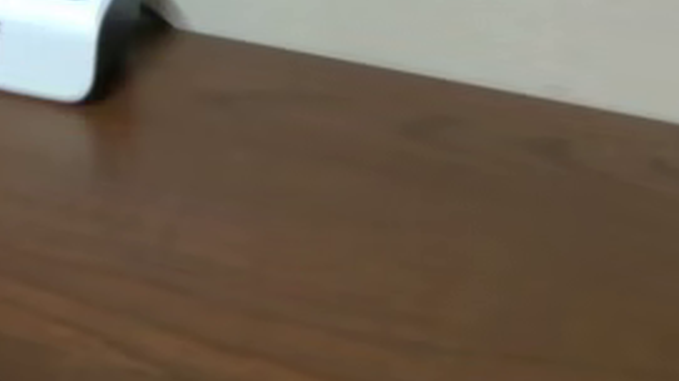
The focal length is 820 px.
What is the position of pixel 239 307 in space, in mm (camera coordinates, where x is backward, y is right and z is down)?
(-365, -45, 52)

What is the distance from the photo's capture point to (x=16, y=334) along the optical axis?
0.328 meters

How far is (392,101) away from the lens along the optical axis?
0.568 m

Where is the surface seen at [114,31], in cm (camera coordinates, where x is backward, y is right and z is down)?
(-50.4, -14.4, -10.1)

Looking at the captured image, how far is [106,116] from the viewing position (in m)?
0.491

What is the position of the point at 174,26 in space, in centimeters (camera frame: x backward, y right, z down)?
(-62.8, -13.1, -13.0)

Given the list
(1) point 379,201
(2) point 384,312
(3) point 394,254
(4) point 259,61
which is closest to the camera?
(2) point 384,312

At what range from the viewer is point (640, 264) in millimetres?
444

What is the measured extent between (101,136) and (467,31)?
0.923 feet

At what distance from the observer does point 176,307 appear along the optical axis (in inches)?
14.12

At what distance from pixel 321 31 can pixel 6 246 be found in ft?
1.046

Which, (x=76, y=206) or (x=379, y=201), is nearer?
(x=76, y=206)

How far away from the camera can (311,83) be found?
57.3cm

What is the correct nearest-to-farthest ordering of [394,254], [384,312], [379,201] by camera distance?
[384,312] < [394,254] < [379,201]

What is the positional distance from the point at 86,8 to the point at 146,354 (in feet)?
0.771

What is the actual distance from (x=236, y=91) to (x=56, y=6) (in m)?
0.133

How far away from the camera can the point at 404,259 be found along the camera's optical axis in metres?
0.415

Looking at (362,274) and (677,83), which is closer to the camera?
(362,274)

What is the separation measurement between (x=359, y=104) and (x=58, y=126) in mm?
200

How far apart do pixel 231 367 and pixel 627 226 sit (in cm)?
25.5

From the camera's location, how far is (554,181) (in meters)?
0.508

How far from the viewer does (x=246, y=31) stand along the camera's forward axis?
2.048ft

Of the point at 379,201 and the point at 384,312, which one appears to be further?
the point at 379,201
